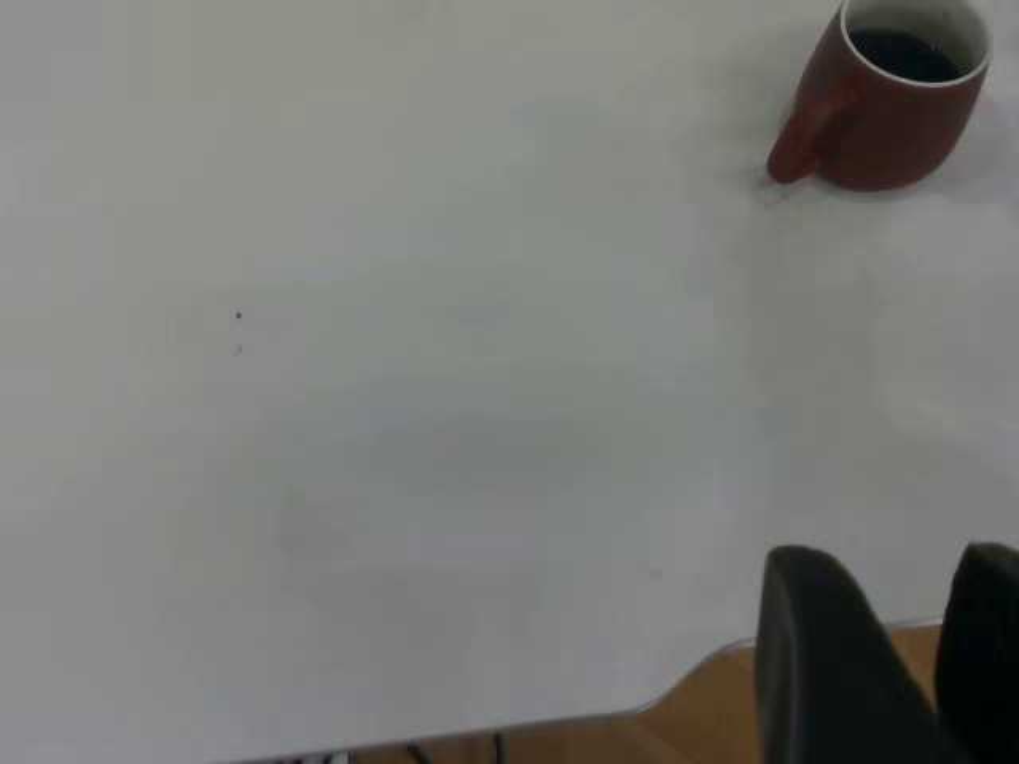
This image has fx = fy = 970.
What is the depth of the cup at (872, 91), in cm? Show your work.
Real size ≈ 8.9 cm
Edges: (808, 65), (964, 129)
Apparent size = √((964 − 808)² + (129 − 65)²) = 169 px
Depth = focal length × real size / apparent size = 970 × 8.9 / 169 = 51.1 cm
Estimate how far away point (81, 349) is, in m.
0.53
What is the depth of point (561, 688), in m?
0.44
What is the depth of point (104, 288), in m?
0.54
